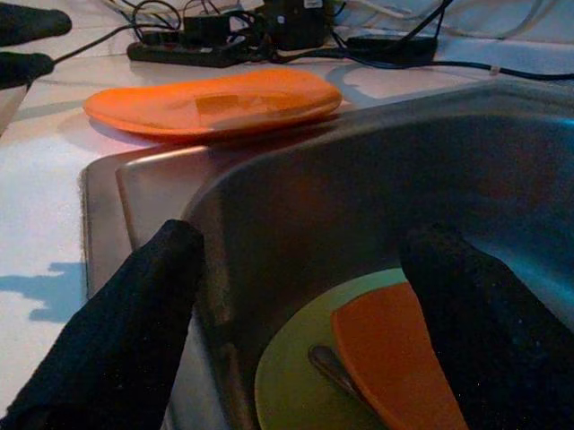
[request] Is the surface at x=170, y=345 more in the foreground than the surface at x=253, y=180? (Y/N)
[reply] Y
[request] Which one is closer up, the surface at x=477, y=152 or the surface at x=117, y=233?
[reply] The surface at x=117, y=233 is closest.
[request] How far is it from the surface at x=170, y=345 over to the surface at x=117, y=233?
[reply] Just about 120mm.
